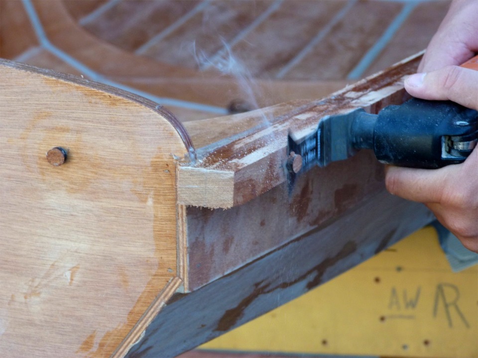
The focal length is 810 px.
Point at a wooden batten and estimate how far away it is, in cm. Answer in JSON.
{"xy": [269, 139], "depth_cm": 87.6}
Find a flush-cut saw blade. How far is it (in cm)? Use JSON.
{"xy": [326, 141], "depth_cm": 93.2}
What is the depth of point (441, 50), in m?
1.04
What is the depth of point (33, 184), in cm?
86.6
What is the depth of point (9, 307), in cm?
90.5
